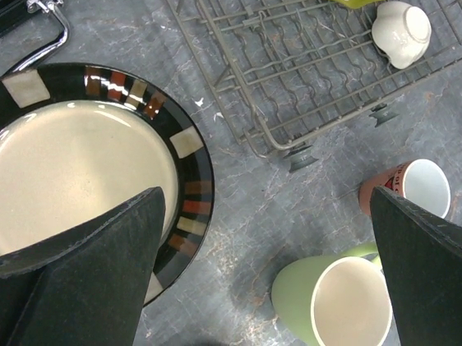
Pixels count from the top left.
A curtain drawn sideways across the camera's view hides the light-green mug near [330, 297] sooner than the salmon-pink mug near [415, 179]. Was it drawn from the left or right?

left

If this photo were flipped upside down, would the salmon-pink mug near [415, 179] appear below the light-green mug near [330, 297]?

yes

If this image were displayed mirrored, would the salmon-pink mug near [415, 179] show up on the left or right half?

left

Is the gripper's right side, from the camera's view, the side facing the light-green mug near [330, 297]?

yes

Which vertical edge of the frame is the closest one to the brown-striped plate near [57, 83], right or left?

left

